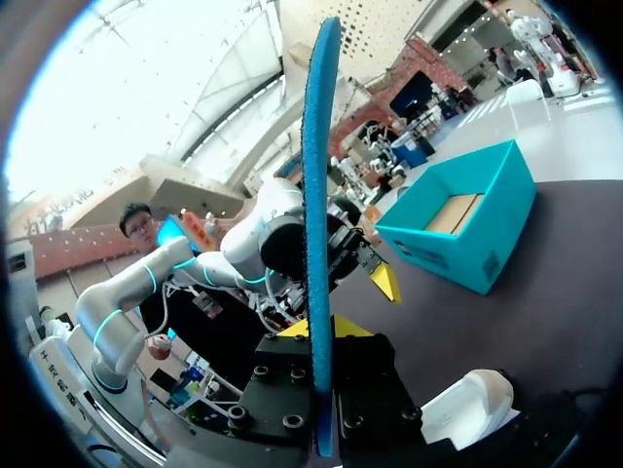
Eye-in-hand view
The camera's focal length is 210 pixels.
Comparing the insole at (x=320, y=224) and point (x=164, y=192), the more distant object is point (x=164, y=192).
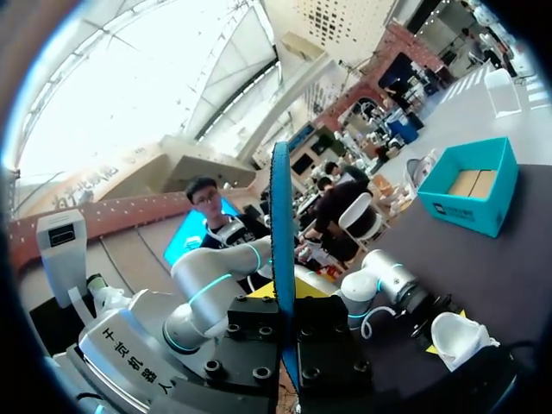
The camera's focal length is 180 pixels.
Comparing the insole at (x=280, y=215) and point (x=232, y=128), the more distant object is point (x=232, y=128).
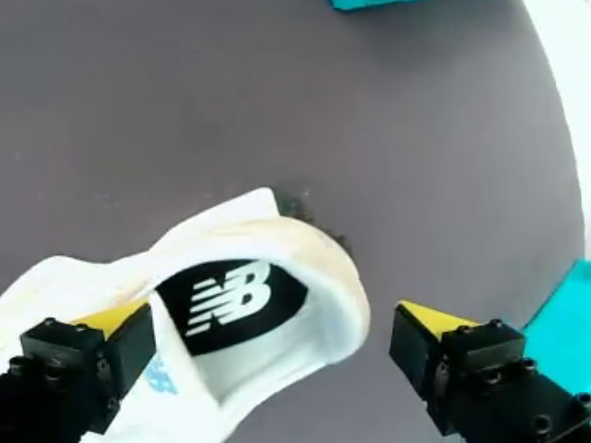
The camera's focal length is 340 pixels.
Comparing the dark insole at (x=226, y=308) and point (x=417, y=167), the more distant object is point (x=417, y=167).
